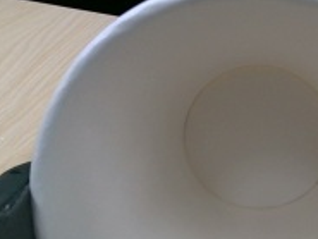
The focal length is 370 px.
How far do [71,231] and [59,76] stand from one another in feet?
1.108

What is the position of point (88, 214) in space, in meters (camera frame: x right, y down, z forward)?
(-0.015, 0.021, 0.082)

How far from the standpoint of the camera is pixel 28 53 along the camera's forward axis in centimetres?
43.8

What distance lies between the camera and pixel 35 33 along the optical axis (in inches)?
19.22

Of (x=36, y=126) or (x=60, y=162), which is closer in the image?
(x=60, y=162)

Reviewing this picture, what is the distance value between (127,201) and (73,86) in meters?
0.035

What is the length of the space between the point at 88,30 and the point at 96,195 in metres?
0.452

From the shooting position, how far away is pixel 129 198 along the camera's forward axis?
0.299 ft

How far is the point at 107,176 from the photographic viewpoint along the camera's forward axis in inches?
3.37

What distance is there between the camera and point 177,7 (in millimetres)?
65

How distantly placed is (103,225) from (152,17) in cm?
4.7

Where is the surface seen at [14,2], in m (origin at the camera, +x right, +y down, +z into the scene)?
(-0.210, -0.170, 0.578)

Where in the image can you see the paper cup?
(262, 167)

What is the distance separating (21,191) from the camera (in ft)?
0.236

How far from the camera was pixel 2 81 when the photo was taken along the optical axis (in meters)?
0.383

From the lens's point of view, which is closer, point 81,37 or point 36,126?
point 36,126

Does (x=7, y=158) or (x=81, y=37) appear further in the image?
(x=81, y=37)

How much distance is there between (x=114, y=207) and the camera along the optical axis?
0.088 m
